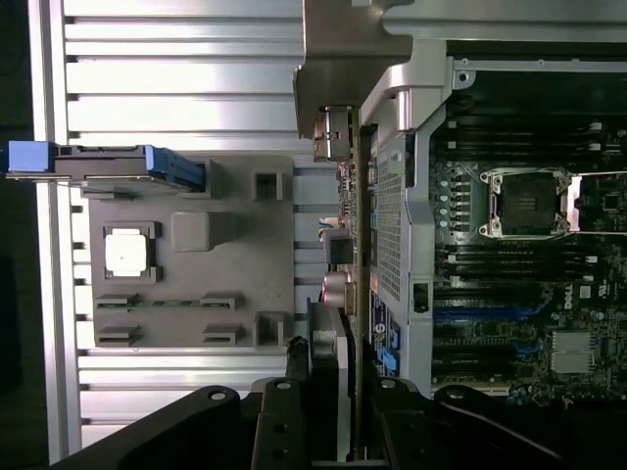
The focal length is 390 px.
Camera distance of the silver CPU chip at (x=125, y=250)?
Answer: 39.6 cm
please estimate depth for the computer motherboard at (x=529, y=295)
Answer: 40.7 cm
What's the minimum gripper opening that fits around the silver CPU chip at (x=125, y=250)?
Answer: 4.3 cm
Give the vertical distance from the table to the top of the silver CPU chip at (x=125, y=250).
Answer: 2.3 cm
